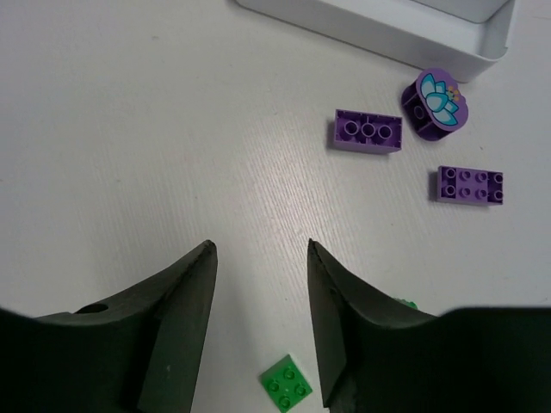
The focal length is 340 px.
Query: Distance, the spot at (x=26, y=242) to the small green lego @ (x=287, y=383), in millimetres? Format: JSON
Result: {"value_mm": 258}
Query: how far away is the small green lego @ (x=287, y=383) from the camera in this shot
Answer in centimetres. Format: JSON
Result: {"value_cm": 28.0}
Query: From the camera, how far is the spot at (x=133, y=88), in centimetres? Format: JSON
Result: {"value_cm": 31.9}
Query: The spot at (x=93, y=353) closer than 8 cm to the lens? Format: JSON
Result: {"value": true}
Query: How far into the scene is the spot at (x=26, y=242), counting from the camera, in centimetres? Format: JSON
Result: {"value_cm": 29.4}
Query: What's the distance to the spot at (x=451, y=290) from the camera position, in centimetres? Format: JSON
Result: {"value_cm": 32.0}
